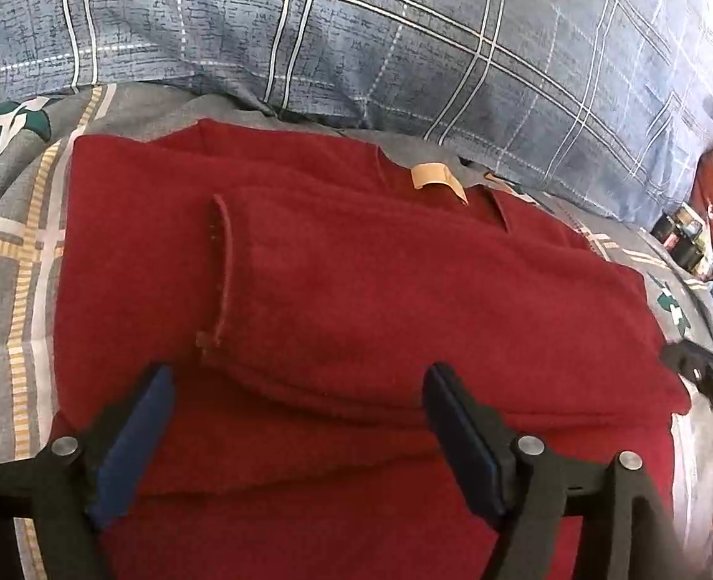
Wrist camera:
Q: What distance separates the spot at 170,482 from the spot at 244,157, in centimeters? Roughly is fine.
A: 14
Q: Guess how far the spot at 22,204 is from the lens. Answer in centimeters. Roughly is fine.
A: 11
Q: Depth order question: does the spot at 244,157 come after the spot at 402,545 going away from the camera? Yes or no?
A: yes
